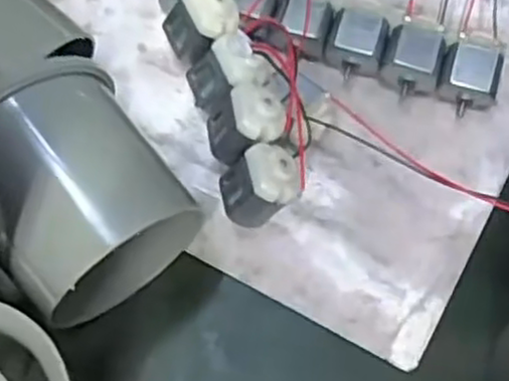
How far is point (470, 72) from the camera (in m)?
0.235
